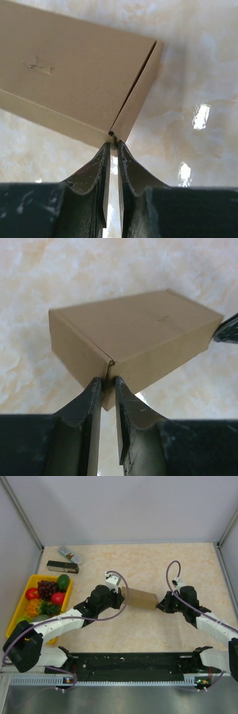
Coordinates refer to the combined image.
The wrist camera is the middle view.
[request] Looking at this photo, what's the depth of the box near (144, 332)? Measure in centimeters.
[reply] 17.7 centimeters
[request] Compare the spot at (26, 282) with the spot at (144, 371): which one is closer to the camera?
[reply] the spot at (144, 371)
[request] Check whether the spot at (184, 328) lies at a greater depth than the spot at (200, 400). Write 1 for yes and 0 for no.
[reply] 0
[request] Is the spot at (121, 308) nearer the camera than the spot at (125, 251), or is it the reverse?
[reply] the spot at (121, 308)
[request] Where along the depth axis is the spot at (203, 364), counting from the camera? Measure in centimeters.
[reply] 32.3 centimeters
